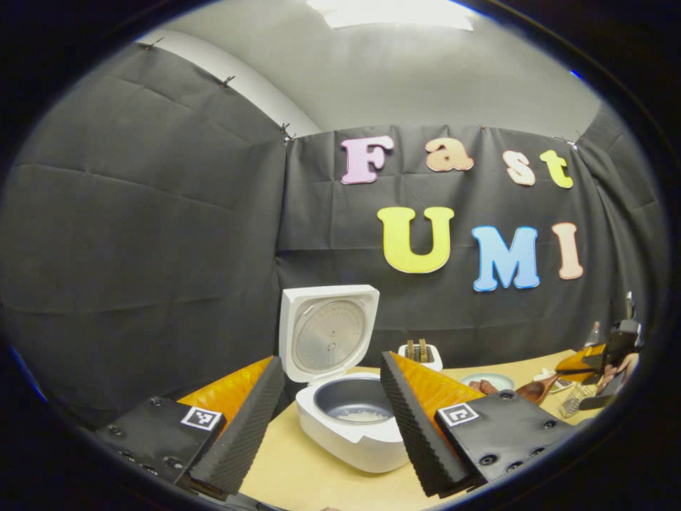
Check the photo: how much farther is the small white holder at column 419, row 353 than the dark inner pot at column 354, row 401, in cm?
by 12.5cm
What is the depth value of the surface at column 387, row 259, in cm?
Maybe 97.2cm.
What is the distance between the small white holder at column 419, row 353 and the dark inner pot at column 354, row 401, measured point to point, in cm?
Just about 26.2cm.
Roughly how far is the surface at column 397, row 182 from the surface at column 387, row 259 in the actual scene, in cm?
approx 43.7cm
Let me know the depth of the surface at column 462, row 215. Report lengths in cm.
90.7cm or so.
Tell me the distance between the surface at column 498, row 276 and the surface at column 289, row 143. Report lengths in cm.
Best guess: 149.1cm.
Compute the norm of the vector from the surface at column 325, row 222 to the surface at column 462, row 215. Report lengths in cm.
Roughly 65.4cm.
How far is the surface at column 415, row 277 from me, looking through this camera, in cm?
Close to 93.5cm.
